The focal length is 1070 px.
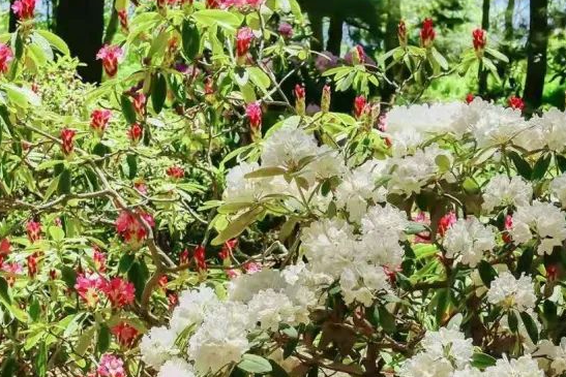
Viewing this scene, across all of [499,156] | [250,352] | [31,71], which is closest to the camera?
[250,352]

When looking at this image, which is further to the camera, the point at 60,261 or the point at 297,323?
the point at 60,261

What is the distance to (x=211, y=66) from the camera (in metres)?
3.20

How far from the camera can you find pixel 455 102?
2580mm

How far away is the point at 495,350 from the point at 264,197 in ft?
2.33

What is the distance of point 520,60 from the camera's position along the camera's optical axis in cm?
948

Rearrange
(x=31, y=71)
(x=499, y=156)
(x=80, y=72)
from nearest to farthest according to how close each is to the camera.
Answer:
(x=499, y=156)
(x=31, y=71)
(x=80, y=72)

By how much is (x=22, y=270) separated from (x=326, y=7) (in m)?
6.60

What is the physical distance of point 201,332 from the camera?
2074 mm

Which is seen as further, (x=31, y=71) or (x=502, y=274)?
(x=31, y=71)

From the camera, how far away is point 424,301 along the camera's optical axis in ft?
9.55

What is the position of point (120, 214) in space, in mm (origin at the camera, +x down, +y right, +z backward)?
(75, -465, -3134)

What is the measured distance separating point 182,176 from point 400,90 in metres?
0.78

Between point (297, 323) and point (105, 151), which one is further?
point (105, 151)

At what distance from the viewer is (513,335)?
8.32ft

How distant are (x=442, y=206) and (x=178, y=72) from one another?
37.3 inches

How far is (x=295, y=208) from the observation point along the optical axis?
2.49m

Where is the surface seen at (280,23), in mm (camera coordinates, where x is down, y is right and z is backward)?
(-566, -6, -3703)

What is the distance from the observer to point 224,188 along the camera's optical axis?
133 inches

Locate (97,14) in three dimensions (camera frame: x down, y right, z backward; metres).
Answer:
(-1.04, -1.10, -6.54)

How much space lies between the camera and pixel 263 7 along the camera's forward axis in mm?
3232

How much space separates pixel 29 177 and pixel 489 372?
1.60 m

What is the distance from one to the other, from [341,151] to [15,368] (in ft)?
4.30
